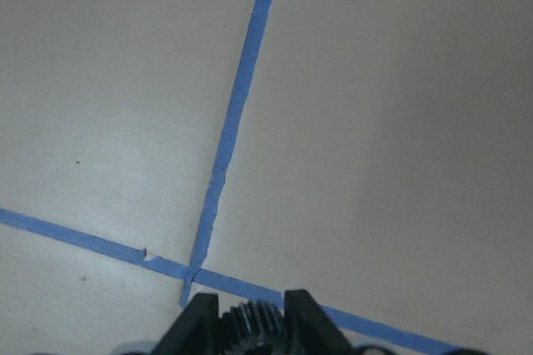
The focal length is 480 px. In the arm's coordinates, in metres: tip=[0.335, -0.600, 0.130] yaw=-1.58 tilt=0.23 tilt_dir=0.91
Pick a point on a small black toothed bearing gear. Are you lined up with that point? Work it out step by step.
Small black toothed bearing gear: at (250, 338)
Spot straight below the gripper: (274, 242)
Offset right in the image ≈ 0.004 m
Offset up in the image ≈ 0.003 m
Image right, in the arm's axes = (cos(yaw), sin(yaw)) = (cos(-1.58), sin(-1.58)) = (-0.009, -1.000)
Image up, in the arm's axes = (-sin(yaw), cos(yaw)) = (1.000, -0.009)
Move = offset right · image right + offset up · image up = 0.004 · (-0.009, -1.000) + 0.003 · (1.000, -0.009) = (0.003, -0.004) m
Goal = tip + move = (0.335, -0.600) + (0.003, -0.004) = (0.338, -0.604) m
Length of the move = √(0.003² + (-0.004)²) = 0.005 m
Lined up (within 0.02 m)? 0.005 < 0.02, so yes
